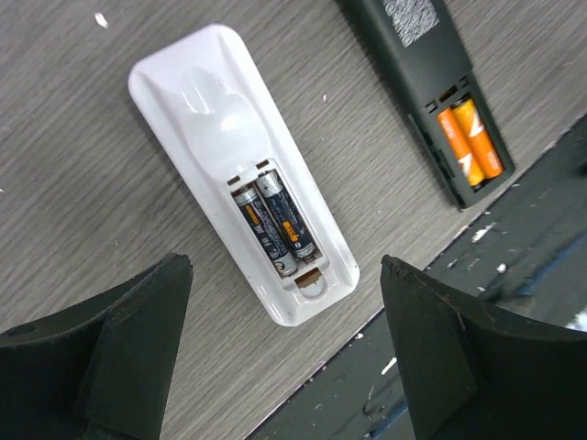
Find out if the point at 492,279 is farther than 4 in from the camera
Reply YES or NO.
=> YES
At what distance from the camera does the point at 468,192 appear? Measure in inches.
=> The point at 468,192 sits 7.3 in from the camera.
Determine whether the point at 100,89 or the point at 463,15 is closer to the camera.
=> Depth-wise, of the point at 100,89 and the point at 463,15, the nearer is the point at 100,89.
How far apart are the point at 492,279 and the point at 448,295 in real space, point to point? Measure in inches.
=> The vector from the point at 492,279 to the point at 448,295 has a length of 5.4 in.
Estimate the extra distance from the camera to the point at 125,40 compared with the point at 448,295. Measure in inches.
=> The difference in camera distance, the point at 125,40 minus the point at 448,295, is 1.7 in.
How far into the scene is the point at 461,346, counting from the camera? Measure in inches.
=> The point at 461,346 has a depth from the camera of 3.2 in.
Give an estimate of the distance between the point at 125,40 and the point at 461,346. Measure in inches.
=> Taking depth into account, the point at 125,40 and the point at 461,346 are 6.3 in apart.
